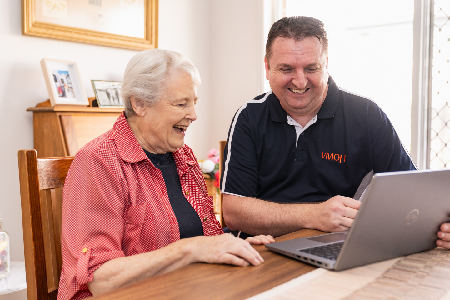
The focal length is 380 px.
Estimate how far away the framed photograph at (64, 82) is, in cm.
227.5
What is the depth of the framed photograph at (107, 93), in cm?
250.2
